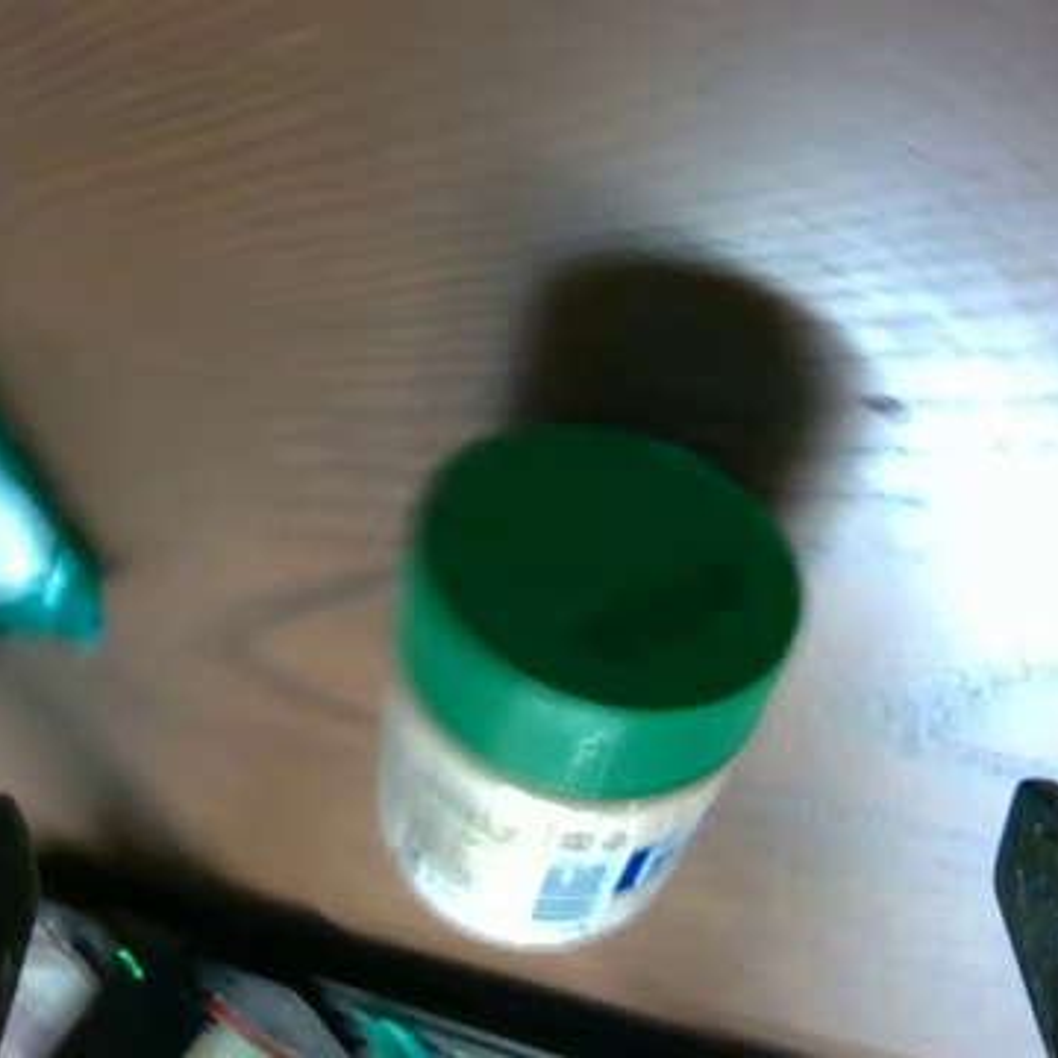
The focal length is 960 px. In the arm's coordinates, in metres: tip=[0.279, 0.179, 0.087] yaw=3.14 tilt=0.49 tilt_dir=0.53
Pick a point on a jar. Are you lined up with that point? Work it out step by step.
Jar: pixel (603, 586)
Spot straight below the gripper: (744, 401)
Gap right in the picture ~ -0.008 m
Gap up in the picture ~ -0.009 m
Picture right, in the arm's axes = (cos(yaw), sin(yaw)) = (cos(3.14), sin(3.14)) = (-1.000, 0.002)
Picture up, in the arm's axes = (-sin(yaw), cos(yaw)) = (-0.002, -1.000)
Move = gap right * picture right + gap up * picture up = -0.008 * (-1.000, 0.002) + (-0.009) * (-0.002, -1.000) = (0.008, 0.009) m
Target = tip + move = (0.279, 0.179) + (0.008, 0.009) = (0.287, 0.188) m
Length of the move = sqrt(0.008**2 + 0.009**2) = 0.012 m
Lined up (within 0.02 m)? 0.012 < 0.02, so yes
